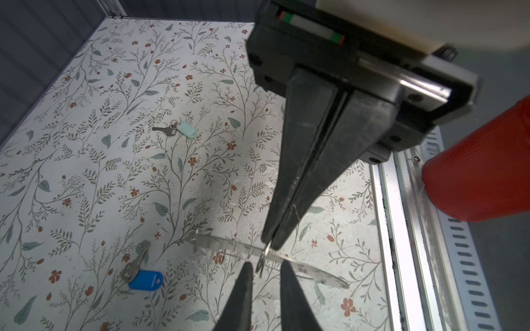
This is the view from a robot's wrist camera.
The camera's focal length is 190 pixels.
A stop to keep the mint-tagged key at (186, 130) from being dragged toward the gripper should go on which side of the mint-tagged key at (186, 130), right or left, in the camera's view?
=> Right.
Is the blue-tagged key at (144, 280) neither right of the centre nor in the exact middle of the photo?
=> Yes.
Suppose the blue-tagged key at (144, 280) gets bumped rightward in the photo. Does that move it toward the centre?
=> Yes.
